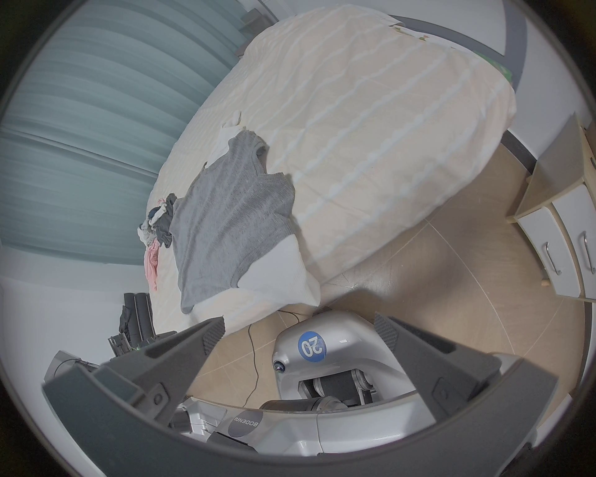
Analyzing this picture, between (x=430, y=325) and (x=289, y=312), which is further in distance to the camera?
(x=289, y=312)

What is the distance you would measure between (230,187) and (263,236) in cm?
20.3

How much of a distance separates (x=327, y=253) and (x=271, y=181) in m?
0.18

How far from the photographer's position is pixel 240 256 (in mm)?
329

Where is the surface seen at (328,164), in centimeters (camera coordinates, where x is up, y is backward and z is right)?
(13.5, -27.5, 5.7)

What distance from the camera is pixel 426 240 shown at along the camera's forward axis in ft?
1.61

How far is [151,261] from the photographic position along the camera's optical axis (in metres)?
0.74

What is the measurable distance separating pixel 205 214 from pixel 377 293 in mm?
672

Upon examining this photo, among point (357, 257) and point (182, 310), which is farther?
point (182, 310)

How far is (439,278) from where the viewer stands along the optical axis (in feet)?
1.48

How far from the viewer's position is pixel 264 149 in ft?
1.19

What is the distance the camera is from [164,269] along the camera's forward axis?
678 mm

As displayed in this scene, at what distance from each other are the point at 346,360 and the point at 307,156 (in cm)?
51.9

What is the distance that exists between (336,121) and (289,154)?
121 millimetres

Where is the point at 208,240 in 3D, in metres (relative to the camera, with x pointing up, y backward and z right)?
(-0.007, -0.423, -0.254)

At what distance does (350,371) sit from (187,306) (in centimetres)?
58.5

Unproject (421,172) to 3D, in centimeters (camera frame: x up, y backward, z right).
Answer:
(10.5, -20.3, 19.6)

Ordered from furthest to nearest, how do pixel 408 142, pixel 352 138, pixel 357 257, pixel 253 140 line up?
pixel 253 140 > pixel 357 257 > pixel 352 138 > pixel 408 142

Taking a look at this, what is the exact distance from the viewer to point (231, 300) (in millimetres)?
383

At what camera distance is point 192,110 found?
104.3cm

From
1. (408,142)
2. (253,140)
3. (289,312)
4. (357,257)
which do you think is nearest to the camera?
(408,142)

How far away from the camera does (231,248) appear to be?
0.35m

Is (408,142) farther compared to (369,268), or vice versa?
(369,268)
